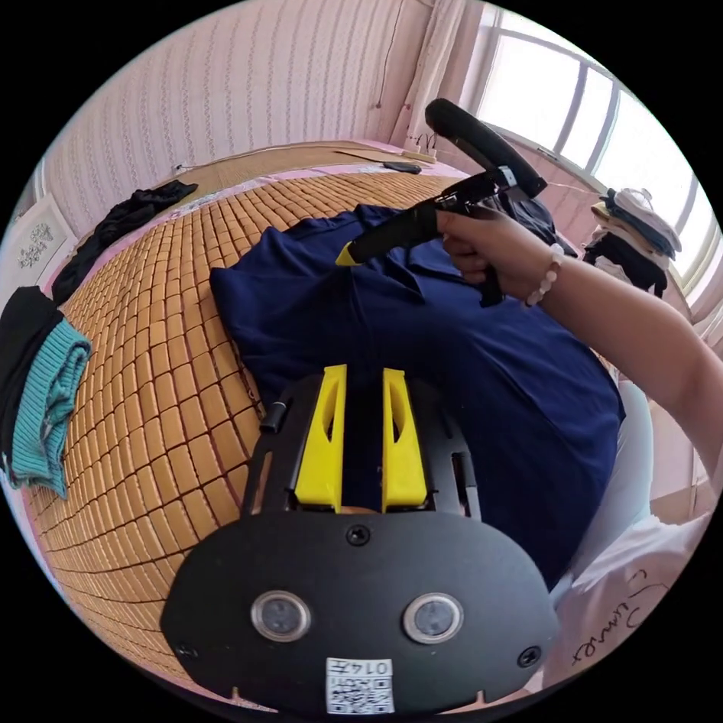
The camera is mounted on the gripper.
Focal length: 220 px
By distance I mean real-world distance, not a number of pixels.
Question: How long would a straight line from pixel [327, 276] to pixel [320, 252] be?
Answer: 2.4 inches.

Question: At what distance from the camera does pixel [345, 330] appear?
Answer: 8.5 inches.

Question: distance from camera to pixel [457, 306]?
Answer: 9.8 inches.

